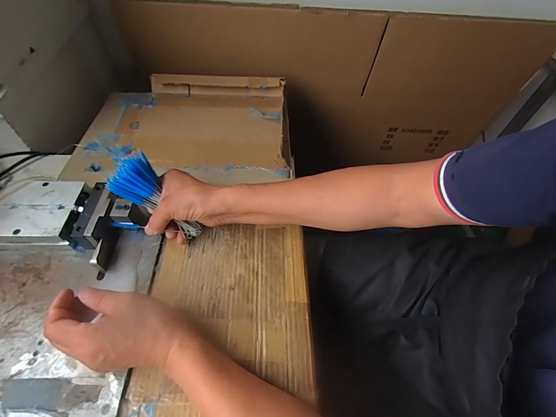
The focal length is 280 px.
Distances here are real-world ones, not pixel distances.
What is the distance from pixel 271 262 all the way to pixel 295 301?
6.6 centimetres

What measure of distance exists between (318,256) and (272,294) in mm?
142

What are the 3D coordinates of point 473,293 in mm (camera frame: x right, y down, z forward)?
(210, 92, 300)

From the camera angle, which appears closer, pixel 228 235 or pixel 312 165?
pixel 228 235

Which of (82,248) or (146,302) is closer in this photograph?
(146,302)

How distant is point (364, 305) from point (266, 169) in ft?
0.960

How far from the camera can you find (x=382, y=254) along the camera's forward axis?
48.1cm

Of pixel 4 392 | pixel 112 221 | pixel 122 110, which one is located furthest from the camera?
pixel 122 110

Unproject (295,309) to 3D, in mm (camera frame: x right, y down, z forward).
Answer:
(24, 136, 374)

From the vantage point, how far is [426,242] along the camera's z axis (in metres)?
0.462

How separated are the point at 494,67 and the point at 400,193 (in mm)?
625

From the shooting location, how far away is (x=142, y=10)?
1.973 ft

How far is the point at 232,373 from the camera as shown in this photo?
0.936ft

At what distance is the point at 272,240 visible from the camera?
17.20 inches

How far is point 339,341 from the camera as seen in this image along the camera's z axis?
445 mm

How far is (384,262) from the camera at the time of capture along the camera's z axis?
47.8 centimetres

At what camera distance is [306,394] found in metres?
0.316

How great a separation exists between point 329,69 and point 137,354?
72.4 cm

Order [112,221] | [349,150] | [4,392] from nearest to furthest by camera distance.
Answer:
1. [4,392]
2. [112,221]
3. [349,150]

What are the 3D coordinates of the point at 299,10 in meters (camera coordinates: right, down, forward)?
(0.046, -0.426, 0.599)

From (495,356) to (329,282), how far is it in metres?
0.264

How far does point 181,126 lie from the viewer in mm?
577

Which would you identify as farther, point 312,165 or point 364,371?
point 312,165
